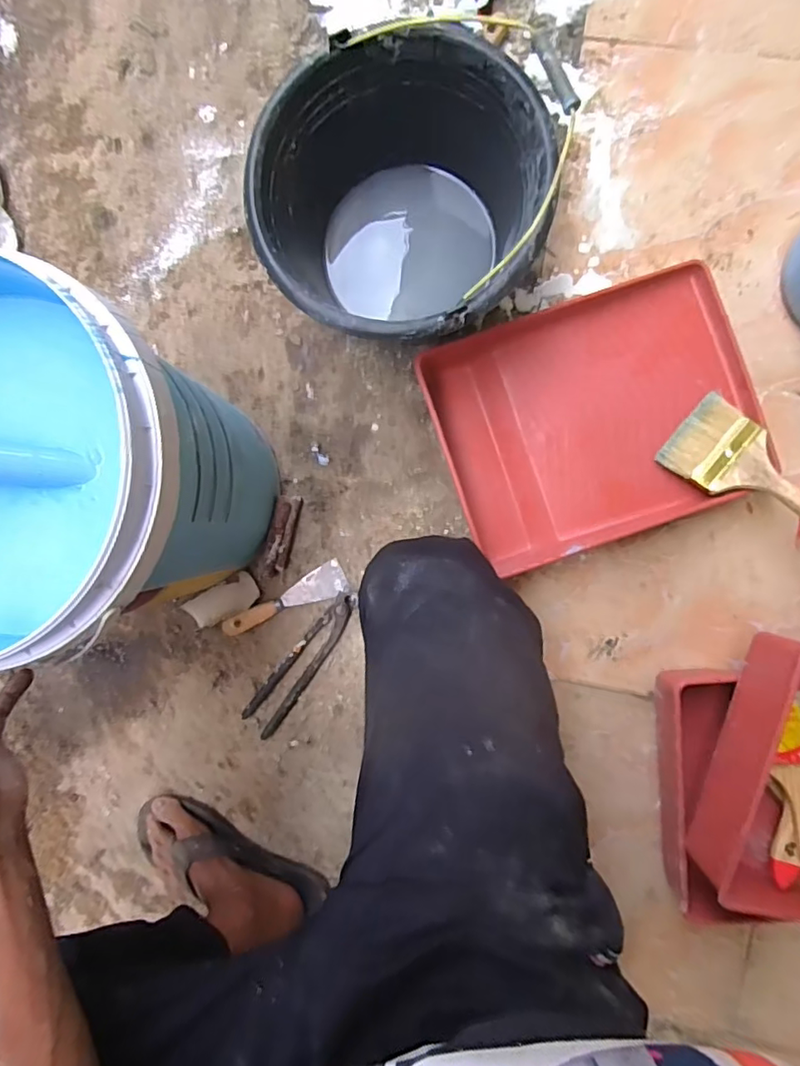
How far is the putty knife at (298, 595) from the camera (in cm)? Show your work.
Edges: (221, 625), (346, 578)
Actual size across the line of sight ~ 17.7 cm
Apparent size = sqrt((346 - 221)**2 + (625 - 578)**2) = 134 px
Focal length ~ 550 px
Depth = focal length * actual size / apparent size = 550 * 17.7 / 134 = 72.6 cm
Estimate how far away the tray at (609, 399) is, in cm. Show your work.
Edges: (448, 468), (746, 364)
Actual size across the line of sight ~ 38.8 cm
Apparent size = sqrt((746 - 448)**2 + (468 - 364)**2) = 316 px
Depth = focal length * actual size / apparent size = 550 * 38.8 / 316 = 67.5 cm
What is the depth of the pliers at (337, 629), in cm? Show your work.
Edges: (356, 602), (260, 735)
Actual size across the line of sight ~ 21.7 cm
Apparent size = sqrt((356 - 260)**2 + (735 - 602)**2) = 164 px
Depth = focal length * actual size / apparent size = 550 * 21.7 / 164 = 72.8 cm
